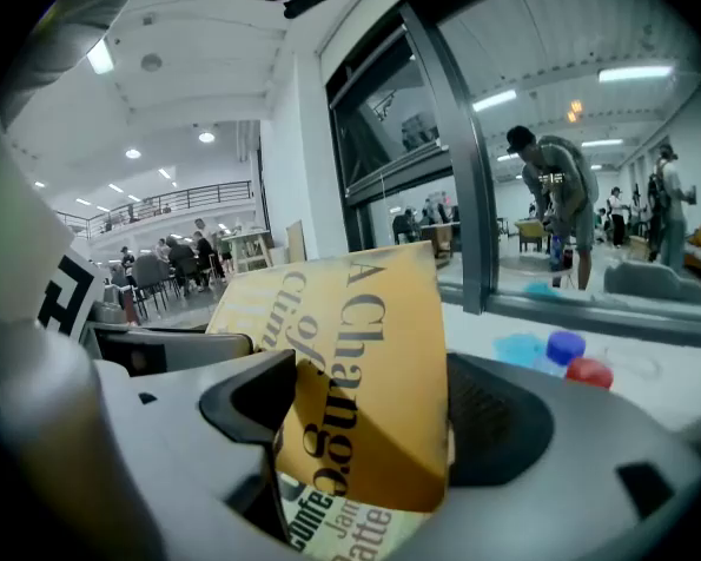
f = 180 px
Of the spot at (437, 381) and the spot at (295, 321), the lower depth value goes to the spot at (437, 381).
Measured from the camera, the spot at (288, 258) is 216 centimeters away.
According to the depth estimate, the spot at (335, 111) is 104 centimeters from the camera.
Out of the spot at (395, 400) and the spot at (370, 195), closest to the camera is the spot at (395, 400).
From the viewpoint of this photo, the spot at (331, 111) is 105 centimeters away.
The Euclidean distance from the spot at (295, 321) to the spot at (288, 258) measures 220 centimeters.
